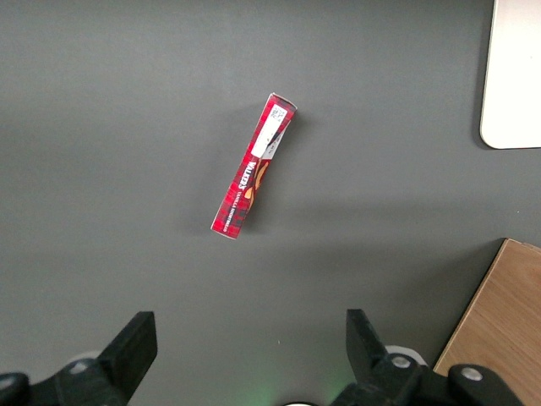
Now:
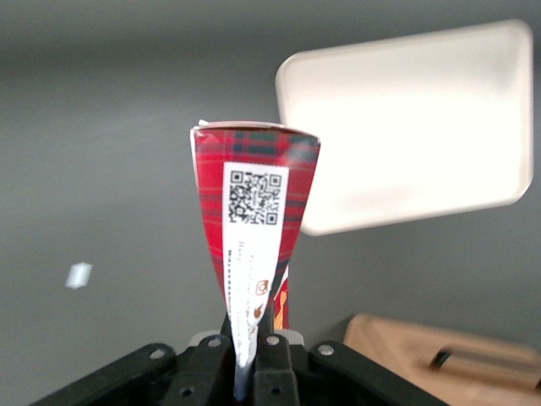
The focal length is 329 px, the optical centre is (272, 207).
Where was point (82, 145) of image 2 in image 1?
[298, 31]
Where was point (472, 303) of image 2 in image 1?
out of view
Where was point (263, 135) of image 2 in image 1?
moved
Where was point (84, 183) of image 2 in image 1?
[292, 70]
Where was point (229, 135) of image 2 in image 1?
moved
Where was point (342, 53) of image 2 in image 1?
out of view
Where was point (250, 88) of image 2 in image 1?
out of view
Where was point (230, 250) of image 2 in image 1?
moved
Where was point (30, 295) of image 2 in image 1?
[221, 172]
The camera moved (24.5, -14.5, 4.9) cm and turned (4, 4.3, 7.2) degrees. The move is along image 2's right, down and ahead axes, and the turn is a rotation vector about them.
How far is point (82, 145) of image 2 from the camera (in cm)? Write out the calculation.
Match in image 1: (298, 31)
Lens distortion: small
Without the rotation = (298, 31) rotated by (-4, -4.3, -7.2) degrees = (253, 59)
Shift in x = 253 - 82 = 171 px
Pixels from centre = 253 - 272 = -19 px
Depth = (focal length * move right - pixels from centre * move ahead) / shift = (329 * 24.5 - (-19) * 4.9) / 171 = (8060.5 - (-93.1)) / 171 = 8153.6 / 171 = 47.7 cm
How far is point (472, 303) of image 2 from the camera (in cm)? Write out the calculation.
Match in image 1: out of view, so can't triangulate
Estimated depth: about 56.0 cm
